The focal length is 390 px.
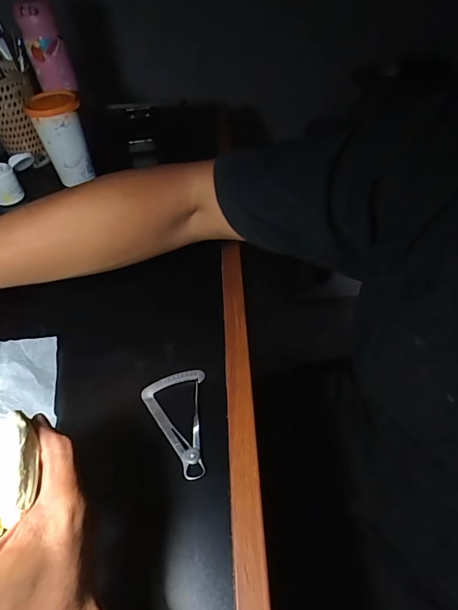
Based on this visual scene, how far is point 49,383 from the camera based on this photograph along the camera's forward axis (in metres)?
0.375

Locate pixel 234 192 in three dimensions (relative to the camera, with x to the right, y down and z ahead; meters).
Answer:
(0.004, -0.095, 0.326)

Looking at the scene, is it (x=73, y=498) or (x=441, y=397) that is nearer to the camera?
(x=73, y=498)

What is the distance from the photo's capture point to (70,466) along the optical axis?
8.71 inches

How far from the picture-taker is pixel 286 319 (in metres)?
1.145

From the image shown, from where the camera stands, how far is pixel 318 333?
3.751 feet

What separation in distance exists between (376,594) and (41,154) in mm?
823

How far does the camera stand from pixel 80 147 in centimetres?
58.6

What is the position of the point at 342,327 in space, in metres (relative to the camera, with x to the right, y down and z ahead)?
(0.336, 0.066, 1.143)

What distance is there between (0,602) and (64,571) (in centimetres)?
3.0

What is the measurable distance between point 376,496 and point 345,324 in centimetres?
74.0

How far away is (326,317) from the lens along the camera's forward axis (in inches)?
44.82

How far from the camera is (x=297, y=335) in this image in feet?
3.743

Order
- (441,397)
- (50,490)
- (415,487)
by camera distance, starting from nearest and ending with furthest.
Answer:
(50,490)
(441,397)
(415,487)

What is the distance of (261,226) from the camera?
32.9 cm

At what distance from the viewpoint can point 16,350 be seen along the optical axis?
15.62 inches

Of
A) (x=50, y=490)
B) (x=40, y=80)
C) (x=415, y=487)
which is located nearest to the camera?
(x=50, y=490)

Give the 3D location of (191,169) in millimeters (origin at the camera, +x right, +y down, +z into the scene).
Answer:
(-33, -120, 341)

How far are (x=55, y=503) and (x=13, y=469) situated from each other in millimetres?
29

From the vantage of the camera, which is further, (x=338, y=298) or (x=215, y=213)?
(x=338, y=298)

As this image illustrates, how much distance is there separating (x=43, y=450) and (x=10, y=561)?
5.5 cm

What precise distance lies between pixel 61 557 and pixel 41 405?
0.630 ft

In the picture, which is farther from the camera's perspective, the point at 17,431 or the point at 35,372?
the point at 35,372
